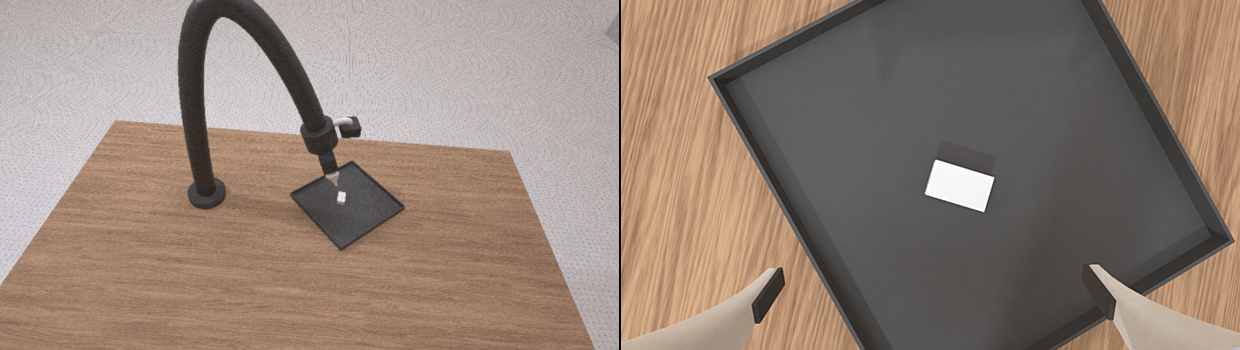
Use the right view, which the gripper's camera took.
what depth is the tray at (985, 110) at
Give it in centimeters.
The camera is separated from the tray at (985, 110) by 19 centimeters.

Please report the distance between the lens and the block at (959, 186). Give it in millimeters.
The distance between the lens and the block at (959, 186) is 181 millimeters.

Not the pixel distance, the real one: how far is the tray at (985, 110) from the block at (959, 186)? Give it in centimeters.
In the real scene, the tray at (985, 110) and the block at (959, 186) are separated by 4 centimeters, point to point.

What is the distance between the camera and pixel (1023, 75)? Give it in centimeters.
The camera is separated from pixel (1023, 75) by 20 centimeters.

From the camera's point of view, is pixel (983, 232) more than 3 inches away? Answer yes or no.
Yes.

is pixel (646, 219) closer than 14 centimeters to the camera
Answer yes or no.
No.

